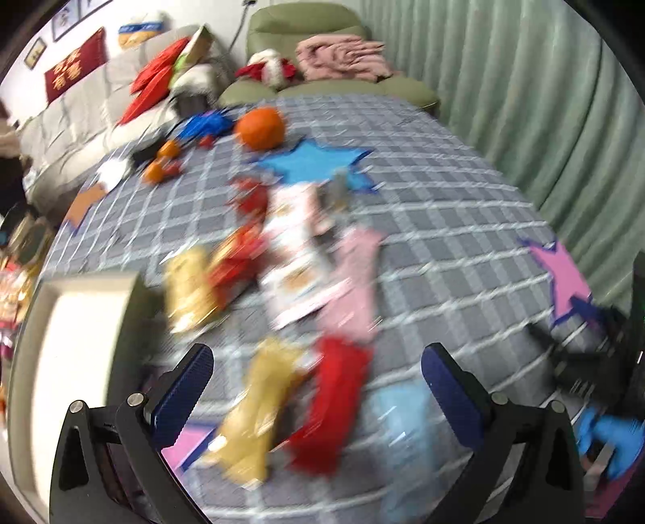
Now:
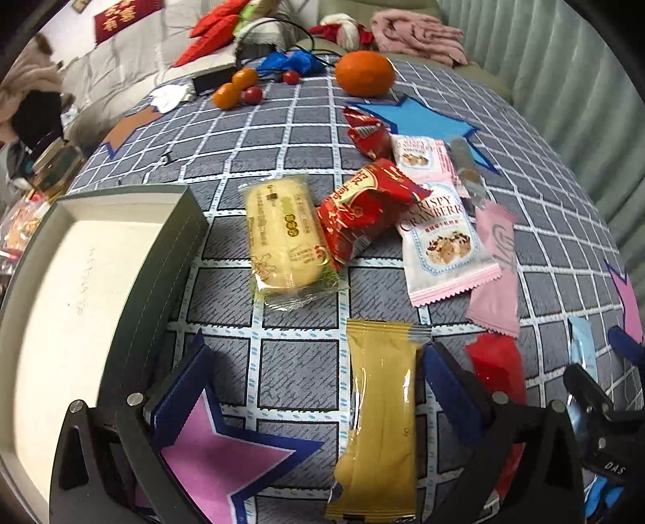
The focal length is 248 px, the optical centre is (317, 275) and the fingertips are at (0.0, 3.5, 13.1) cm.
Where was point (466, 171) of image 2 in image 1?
[336, 203]
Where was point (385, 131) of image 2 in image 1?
[263, 190]
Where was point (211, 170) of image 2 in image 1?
[146, 247]
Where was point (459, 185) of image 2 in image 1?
[320, 221]
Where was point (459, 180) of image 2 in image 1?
[324, 216]
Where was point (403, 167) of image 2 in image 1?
[271, 221]
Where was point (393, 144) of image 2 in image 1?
[268, 201]
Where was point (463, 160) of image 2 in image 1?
[336, 193]
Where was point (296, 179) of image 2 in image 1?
[198, 248]
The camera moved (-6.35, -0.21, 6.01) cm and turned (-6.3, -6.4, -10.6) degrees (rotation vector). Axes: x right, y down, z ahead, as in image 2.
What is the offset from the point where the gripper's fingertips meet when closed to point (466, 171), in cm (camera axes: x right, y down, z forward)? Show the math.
In image 1: (336, 203)
Lens distortion: too large to triangulate
Estimated depth ≈ 15.8 cm
Right of the camera ≈ 11.8 cm
Down from the camera ≈ -8.2 cm
From the fingertips = (right, down, depth) - fingertips = (11.8, -8.2, 15.8) - (0.0, 3.5, 13.1) = (11.8, -11.7, 2.7) cm
If I closed now, would that point be between the fingertips? no
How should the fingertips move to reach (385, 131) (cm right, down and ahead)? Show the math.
In image 1: (263, 190)
Lens distortion: too large to triangulate
Estimated depth ≈ 16.0 cm
Right of the camera ≈ 5.2 cm
Down from the camera ≈ -10.9 cm
From the fingertips = (right, down, depth) - fingertips = (5.2, -10.9, 16.0) - (0.0, 3.5, 13.1) = (5.2, -14.4, 2.9) cm
If I closed now, would that point be between the fingertips? no
